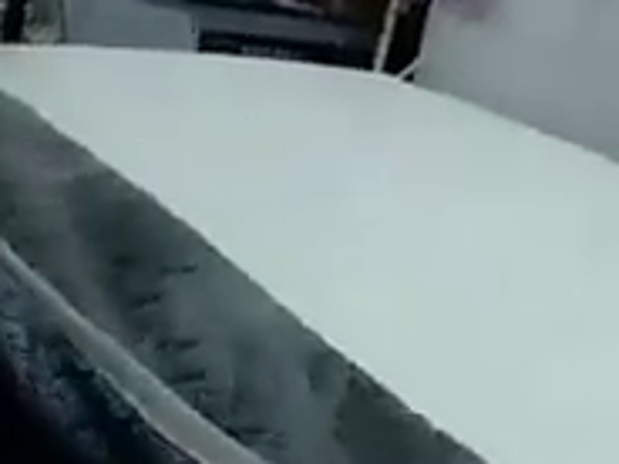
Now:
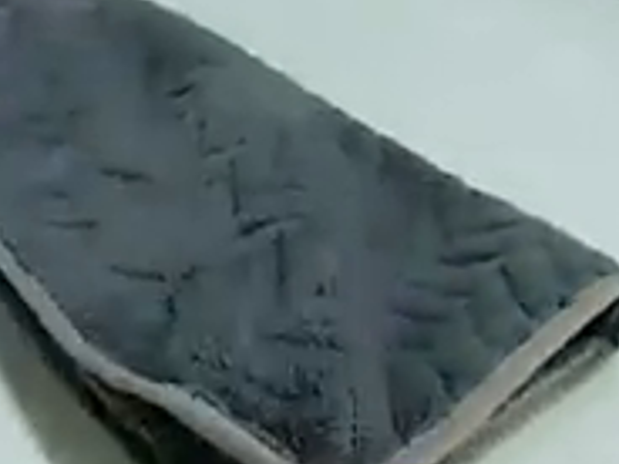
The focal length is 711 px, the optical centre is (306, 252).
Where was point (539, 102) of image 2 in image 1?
[529, 299]
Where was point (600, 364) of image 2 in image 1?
out of view
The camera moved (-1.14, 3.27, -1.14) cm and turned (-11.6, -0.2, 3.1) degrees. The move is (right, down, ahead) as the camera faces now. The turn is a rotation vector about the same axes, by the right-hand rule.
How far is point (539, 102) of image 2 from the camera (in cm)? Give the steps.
Match in image 1: (529, 299)
Lens distortion: too large to triangulate
Depth ≈ 43.5 cm
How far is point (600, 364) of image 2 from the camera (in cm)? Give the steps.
Match in image 1: out of view, so can't triangulate
Depth ≈ 21.6 cm
